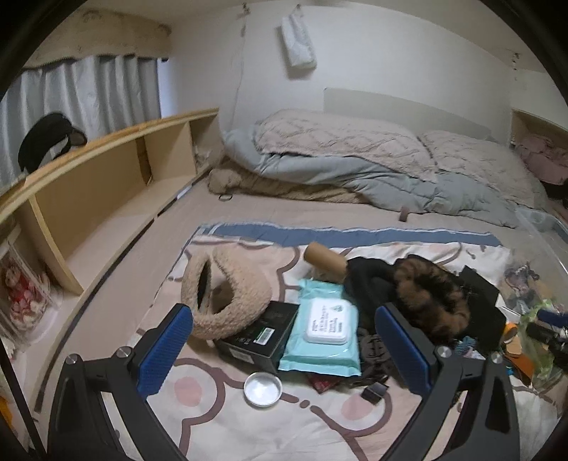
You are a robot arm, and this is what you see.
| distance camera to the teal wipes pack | 10.6in. |
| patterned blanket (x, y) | 220,418 |
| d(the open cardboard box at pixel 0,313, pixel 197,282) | No open cardboard box visible. |
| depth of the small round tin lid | 9.9in. |
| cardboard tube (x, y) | 327,262 |
